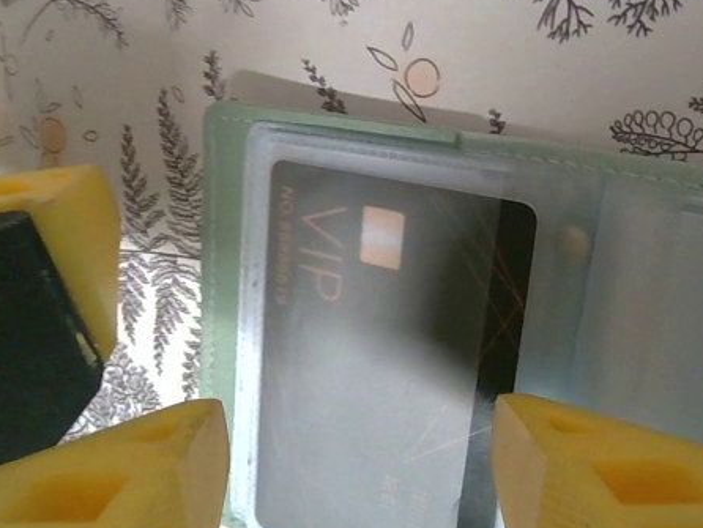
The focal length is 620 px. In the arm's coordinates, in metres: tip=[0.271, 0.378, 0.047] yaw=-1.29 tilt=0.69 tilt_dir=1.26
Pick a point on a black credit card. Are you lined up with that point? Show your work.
Black credit card: at (396, 292)
Where the gripper would land, going straight down: (435, 373)
Error right in the image ≈ -0.006 m
Error up in the image ≈ 0.014 m
Image right, in the arm's axes = (cos(yaw), sin(yaw)) = (cos(-1.29), sin(-1.29)) = (0.277, -0.961)
Image up, in the arm's axes = (-sin(yaw), cos(yaw)) = (0.961, 0.277)
Move = error right × image right + error up × image up = -0.006 × (0.277, -0.961) + 0.014 × (0.961, 0.277) = (0.012, 0.010) m
Goal = tip + move = (0.271, 0.378) + (0.012, 0.010) = (0.283, 0.388) m
Distance to move = √(0.012² + 0.010²) = 0.016 m
Lined up (within 0.02 m)? 0.016 < 0.02, so yes
